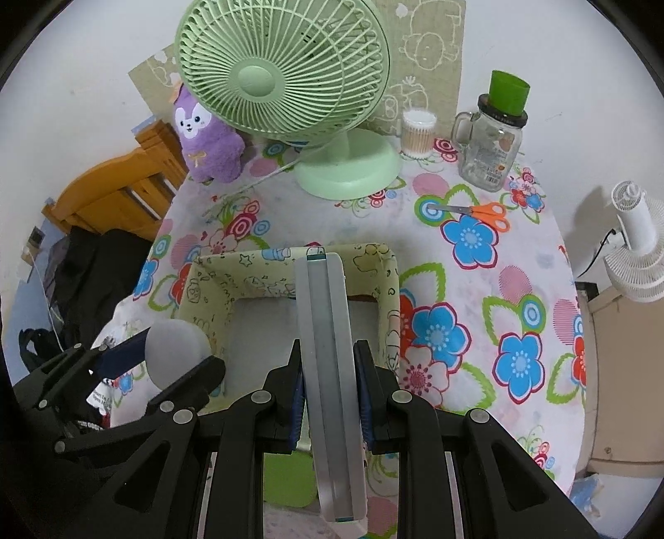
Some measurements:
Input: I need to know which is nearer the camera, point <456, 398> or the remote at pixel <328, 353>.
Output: The remote at pixel <328, 353>.
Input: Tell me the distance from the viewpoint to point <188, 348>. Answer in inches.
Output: 5.0 inches.
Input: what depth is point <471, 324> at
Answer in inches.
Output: 10.3 inches.
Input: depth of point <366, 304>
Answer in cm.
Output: 28.4 centimeters.
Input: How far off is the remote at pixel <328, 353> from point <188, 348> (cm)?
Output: 8.6 centimeters.
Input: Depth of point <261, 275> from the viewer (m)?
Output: 0.243 meters.
